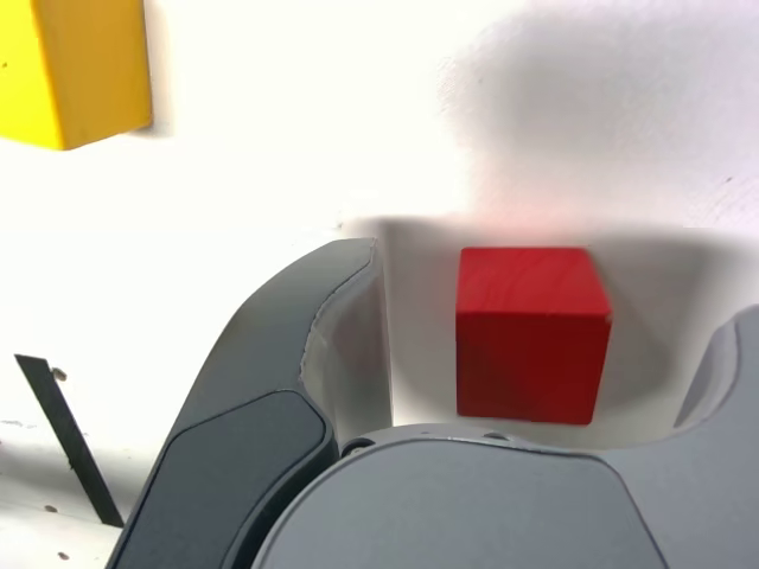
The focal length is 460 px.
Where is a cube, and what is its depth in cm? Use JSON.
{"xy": [531, 339], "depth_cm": 12.4}
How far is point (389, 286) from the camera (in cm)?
17.2
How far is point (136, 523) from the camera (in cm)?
6.1
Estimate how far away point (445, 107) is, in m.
0.136
